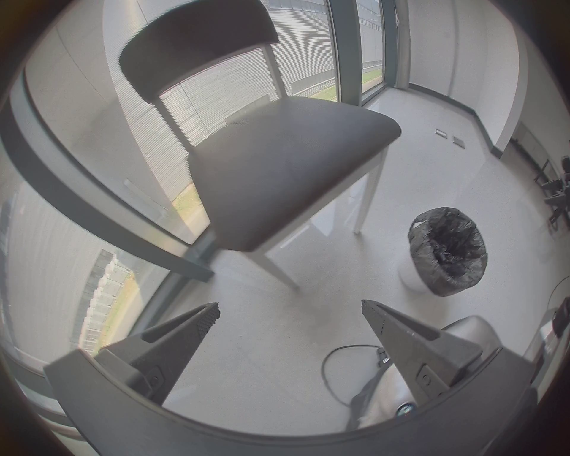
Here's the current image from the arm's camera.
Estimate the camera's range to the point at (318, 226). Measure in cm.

64.9 centimetres.

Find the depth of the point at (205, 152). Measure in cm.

29.6 centimetres.

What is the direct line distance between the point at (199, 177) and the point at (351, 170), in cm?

26.0 centimetres.

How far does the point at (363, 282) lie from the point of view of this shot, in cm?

50.1 centimetres.

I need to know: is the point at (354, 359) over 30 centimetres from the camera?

Yes.

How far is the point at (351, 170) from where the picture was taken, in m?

0.199 metres.

